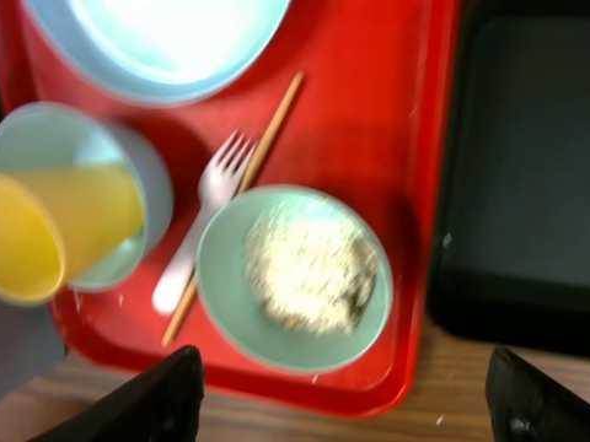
**Question:** Give the horizontal offset in the image from the fingertips to the bowl seen at (296, 351). Roughly is fine. Use a full sentence.
**Answer:** Laterally, the bowl seen at (296, 351) lies away from the gripper tips by 3 centimetres to the left.

**Question:** What three-part shift, in the hand's frame, reaches the red serving tray seen at (370, 47)? Roughly is fine. Use a full sentence.
**Answer:** The move that takes the tool tip to the red serving tray seen at (370, 47), in its own frame, is 1 centimetre to the right, 7 centimetres up and 18 centimetres forward.

**Question:** Is the black tray seen at (586, 249) found on the right side of the jaws from the camera's view? Return a boolean.
**Answer:** True

**Question:** Let me know the depth of the black tray seen at (586, 249). Roughly is fine. Use a full sentence.
**Answer:** Seen from the camera, the black tray seen at (586, 249) lies at a depth of 24 centimetres.

